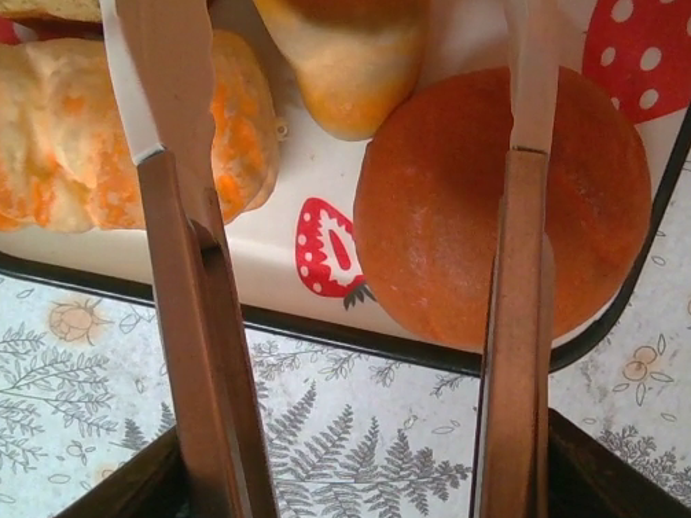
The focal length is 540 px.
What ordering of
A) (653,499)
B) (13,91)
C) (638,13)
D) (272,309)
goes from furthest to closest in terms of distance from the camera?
(272,309) > (638,13) > (13,91) > (653,499)

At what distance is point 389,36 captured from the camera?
15.1cm

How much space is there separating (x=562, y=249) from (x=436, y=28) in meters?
0.09

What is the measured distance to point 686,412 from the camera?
22.0 centimetres

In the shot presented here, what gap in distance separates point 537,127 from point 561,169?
0.06 m

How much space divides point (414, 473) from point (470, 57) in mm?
174

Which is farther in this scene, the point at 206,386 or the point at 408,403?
the point at 408,403

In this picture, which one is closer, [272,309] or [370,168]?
[370,168]

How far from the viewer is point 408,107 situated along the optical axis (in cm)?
16.0

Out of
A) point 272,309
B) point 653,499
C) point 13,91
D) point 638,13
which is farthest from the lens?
point 272,309

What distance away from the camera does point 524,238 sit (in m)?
0.09

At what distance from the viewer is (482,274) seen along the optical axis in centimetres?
15.2

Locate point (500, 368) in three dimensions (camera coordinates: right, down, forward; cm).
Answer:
(2.4, 1.7, 8.1)

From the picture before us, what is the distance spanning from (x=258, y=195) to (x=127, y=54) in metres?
0.09

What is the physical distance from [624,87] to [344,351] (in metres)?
0.14

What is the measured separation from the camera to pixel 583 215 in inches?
5.74

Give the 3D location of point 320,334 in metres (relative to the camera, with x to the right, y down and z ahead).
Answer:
(-0.009, 0.029, 0.204)

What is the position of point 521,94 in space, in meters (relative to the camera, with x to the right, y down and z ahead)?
(0.032, -0.030, 0.095)

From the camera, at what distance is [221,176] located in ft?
0.51

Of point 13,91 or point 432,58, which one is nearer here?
point 13,91

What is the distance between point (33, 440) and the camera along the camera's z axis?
245 millimetres

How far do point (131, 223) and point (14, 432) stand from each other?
14.7cm

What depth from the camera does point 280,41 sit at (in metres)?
0.16
